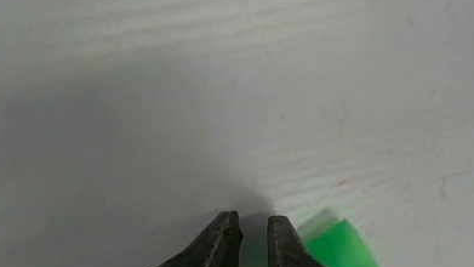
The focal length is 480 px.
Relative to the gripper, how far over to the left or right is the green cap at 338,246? 0.028 meters to the right
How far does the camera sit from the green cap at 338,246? 0.155 meters
